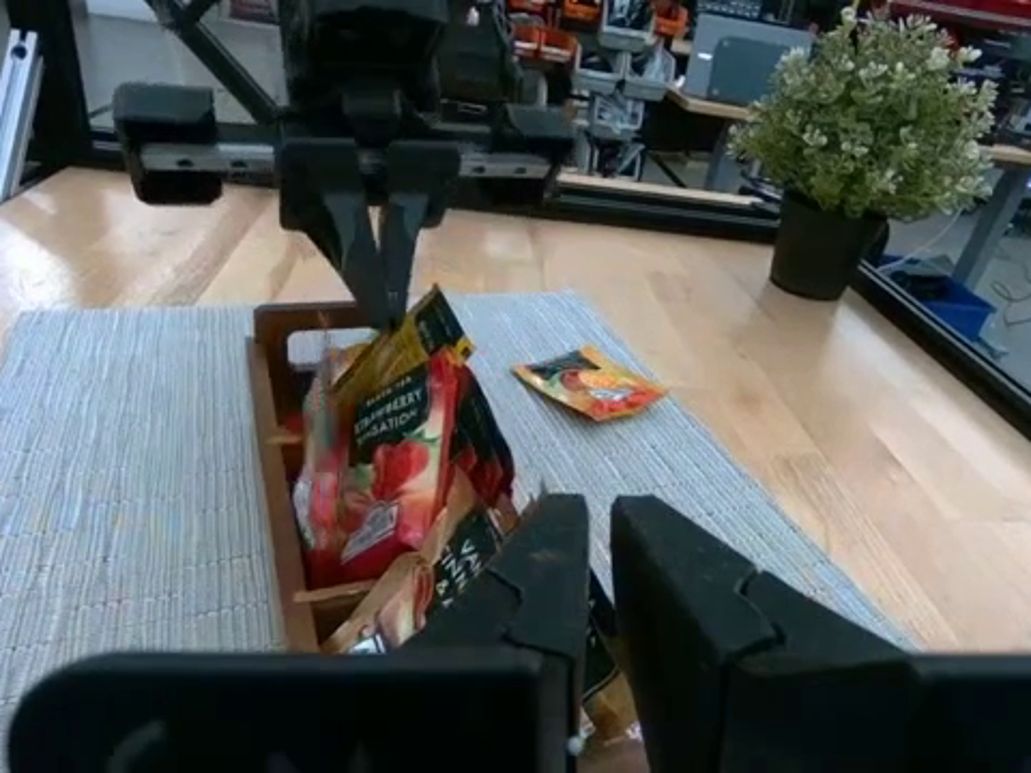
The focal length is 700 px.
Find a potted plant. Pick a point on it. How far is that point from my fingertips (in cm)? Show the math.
Where the fingertips would meet: pixel (600, 511), depth ≈ 10.9 cm
Potted plant: pixel (862, 129), depth ≈ 49.6 cm
Ahead = object depth - fingertip depth = 49.6 - 10.9 = 38.7 cm
Right of the fingertips ≈ 22.4 cm
Down from the fingertips ≈ -20.6 cm
Distance = sqrt(ahead^2 + right^2 + down^2) = sqrt(38.7^2 + 22.4^2 + (-20.6)^2) = 49.2 cm
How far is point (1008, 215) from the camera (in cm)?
267.9
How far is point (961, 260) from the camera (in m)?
2.777
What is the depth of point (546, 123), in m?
0.306
